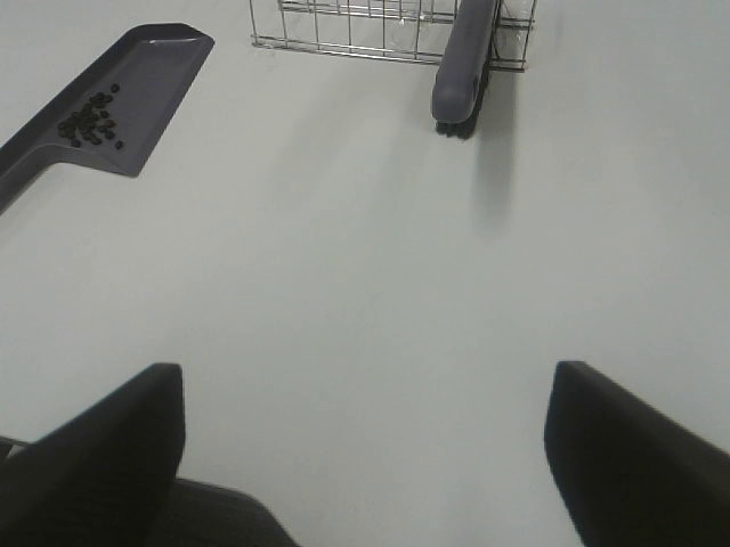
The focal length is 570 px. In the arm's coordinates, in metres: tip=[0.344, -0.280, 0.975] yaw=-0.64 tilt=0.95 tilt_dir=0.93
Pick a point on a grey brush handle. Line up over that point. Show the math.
Grey brush handle: pixel (468, 48)
Spot straight below the gripper: (357, 546)
Offset right in the picture ≈ 0.077 m
Offset up in the picture ≈ 0.297 m
Picture right, in the arm's axes = (cos(yaw), sin(yaw)) = (cos(-0.64), sin(-0.64)) = (0.802, -0.597)
Picture up, in the arm's axes = (-sin(yaw), cos(yaw)) = (0.597, 0.802)
Move = offset right * picture right + offset up * picture up = 0.077 * (0.802, -0.597) + 0.297 * (0.597, 0.802) = (0.239, 0.192) m
Goal = tip + move = (0.344, -0.280) + (0.239, 0.192) = (0.583, -0.088) m
Length of the move = sqrt(0.239^2 + 0.192^2) = 0.307 m
Lined up to begin with (within 0.02 m)? 0.307 >= 0.02, so no
